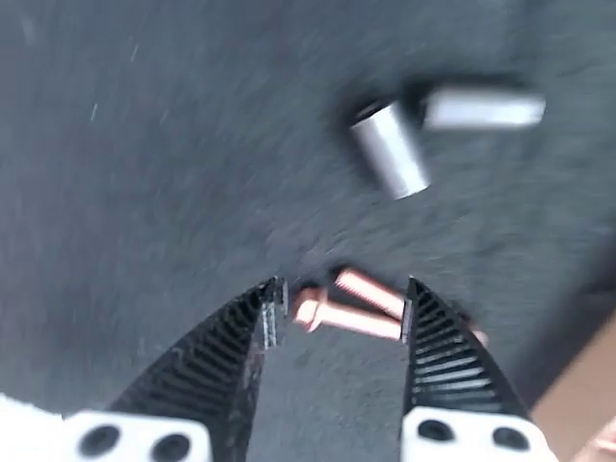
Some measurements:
point (x=456, y=418) depth estimate (inches) = 3.3
Euclidean point (x=517, y=429)–point (x=378, y=417) (inches) = 8.0
depth reading for point (x=127, y=362) (inches) = 9.6
point (x=37, y=114) / point (x=127, y=362) distance (inches) = 5.4
